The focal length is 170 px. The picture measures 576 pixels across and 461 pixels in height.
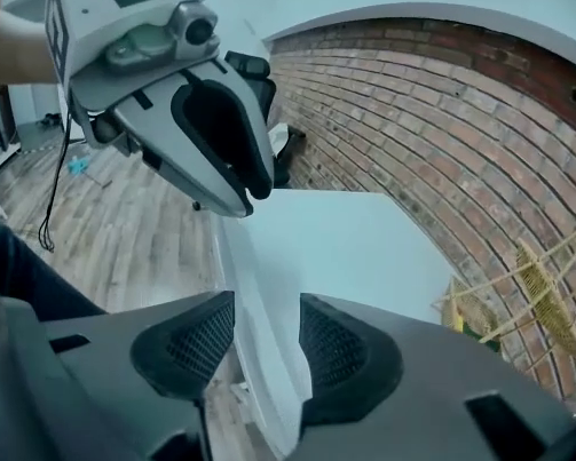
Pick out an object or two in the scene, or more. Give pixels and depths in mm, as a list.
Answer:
- rail [255,303]: 220 mm

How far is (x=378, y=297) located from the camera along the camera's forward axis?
0.286m

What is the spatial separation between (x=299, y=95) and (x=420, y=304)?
129.3 cm

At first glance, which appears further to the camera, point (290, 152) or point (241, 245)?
point (290, 152)

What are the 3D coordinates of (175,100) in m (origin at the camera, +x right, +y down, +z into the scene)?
(-0.067, -0.079, 0.076)

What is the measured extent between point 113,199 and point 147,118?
1517mm

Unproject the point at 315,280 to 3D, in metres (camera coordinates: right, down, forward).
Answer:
(0.044, 0.081, 0.277)

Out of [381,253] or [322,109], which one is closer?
[381,253]

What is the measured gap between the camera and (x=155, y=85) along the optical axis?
6.6 cm

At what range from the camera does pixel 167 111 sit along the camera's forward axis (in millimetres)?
74

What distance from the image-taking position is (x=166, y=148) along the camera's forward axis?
74 mm

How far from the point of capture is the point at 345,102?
702 mm

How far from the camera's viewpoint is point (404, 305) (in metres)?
0.286

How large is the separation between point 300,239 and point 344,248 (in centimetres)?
9.4

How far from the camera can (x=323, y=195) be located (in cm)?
47.2

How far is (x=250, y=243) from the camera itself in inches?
11.33

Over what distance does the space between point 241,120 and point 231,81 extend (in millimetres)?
35

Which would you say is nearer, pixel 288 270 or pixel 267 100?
pixel 288 270
